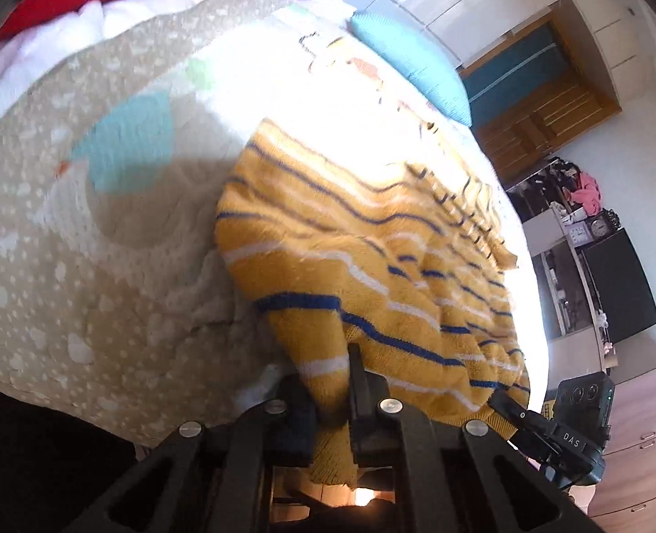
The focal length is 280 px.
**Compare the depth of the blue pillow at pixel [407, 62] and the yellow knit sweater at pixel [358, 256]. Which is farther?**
blue pillow

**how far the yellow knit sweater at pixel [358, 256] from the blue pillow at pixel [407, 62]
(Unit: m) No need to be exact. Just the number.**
0.67

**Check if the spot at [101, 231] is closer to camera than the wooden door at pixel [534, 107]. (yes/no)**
yes

